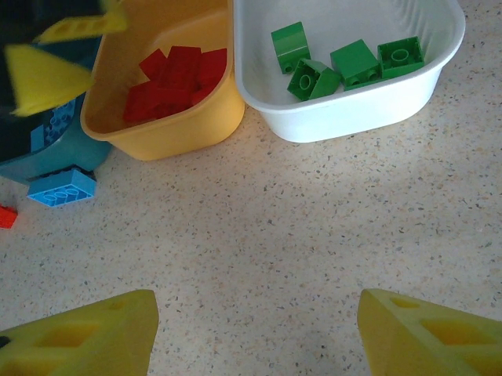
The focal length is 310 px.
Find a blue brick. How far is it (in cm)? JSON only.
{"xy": [67, 187], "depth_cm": 32.5}
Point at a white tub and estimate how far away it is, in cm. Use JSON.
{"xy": [335, 23], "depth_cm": 32.5}
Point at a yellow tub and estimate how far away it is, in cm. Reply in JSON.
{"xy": [161, 23], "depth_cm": 41.6}
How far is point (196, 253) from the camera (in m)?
0.267
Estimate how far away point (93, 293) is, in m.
0.285
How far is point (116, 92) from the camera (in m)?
0.348
